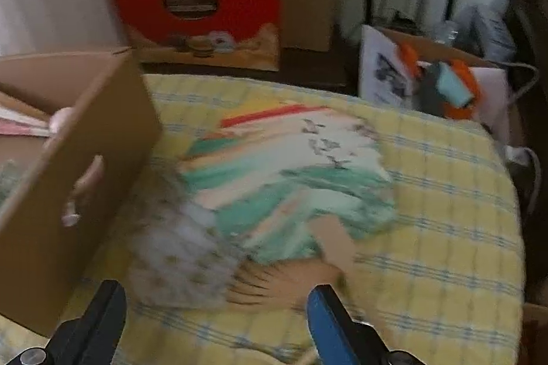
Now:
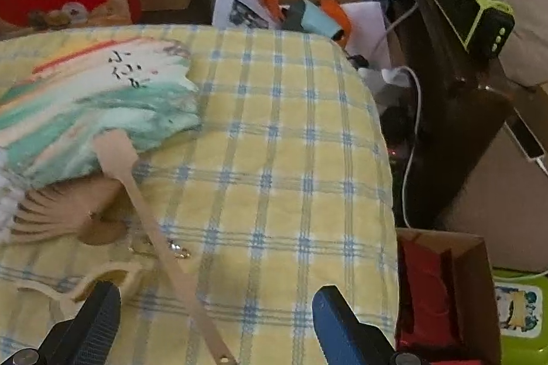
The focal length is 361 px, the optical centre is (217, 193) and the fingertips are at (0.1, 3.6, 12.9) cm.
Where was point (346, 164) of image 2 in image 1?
[499, 265]
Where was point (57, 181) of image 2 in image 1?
[279, 260]
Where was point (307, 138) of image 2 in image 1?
[474, 239]
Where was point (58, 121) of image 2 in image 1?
[267, 192]
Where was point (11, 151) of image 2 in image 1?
[221, 216]
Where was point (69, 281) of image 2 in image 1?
[287, 351]
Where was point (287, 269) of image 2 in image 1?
[453, 351]
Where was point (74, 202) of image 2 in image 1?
[292, 280]
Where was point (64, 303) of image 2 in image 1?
out of view
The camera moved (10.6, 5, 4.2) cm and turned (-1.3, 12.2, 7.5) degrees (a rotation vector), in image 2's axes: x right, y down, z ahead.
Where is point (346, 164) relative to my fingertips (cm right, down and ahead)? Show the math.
Same point in image 1: (499, 265)
Lens distortion: too large to triangulate
Estimated depth ≈ 25.4 cm
Right of the camera ≈ 9.5 cm
Down from the camera ≈ -2.1 cm
Offset = (right, down, depth) - fingertips = (9.5, -2.1, 25.4) - (0.1, 3.6, 12.9) = (9.4, -5.7, 12.5) cm
If I closed now, would that point be between the fingertips? no
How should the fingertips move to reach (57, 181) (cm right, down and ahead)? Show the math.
Same point in image 1: (279, 260)
Lens distortion: too large to triangulate
Estimated depth ≈ 23.8 cm
Right of the camera ≈ -11.3 cm
Down from the camera ≈ -0.9 cm
Offset = (right, down, depth) - fingertips = (-11.3, -0.9, 23.8) - (0.1, 3.6, 12.9) = (-11.4, -4.5, 10.9) cm
If I closed now, would that point be between the fingertips? no
